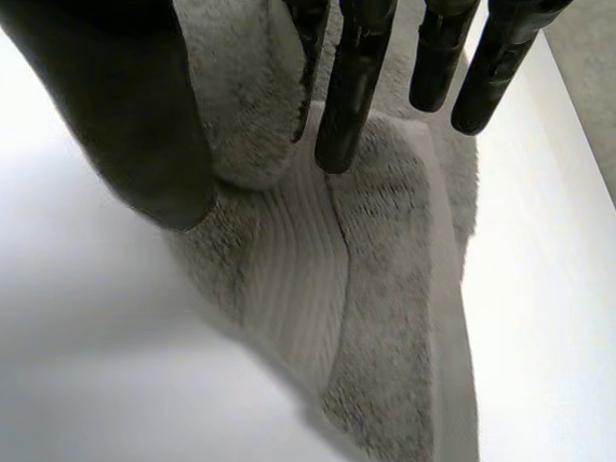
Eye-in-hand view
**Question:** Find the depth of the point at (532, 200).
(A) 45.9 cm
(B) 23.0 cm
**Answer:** (A)

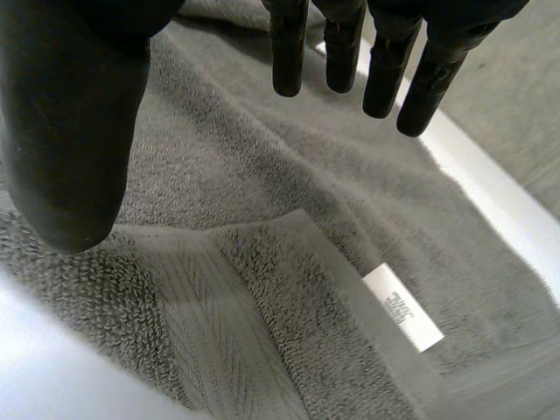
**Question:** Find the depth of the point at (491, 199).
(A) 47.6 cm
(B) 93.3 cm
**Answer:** (A)

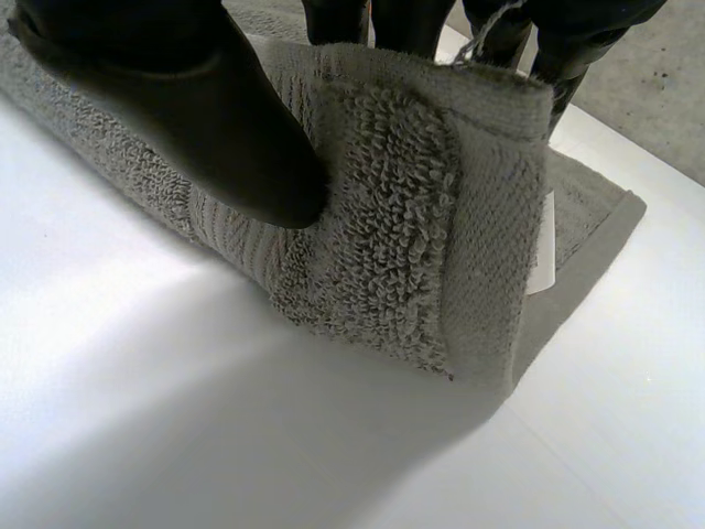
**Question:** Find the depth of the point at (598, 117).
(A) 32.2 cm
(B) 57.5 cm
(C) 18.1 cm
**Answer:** (B)

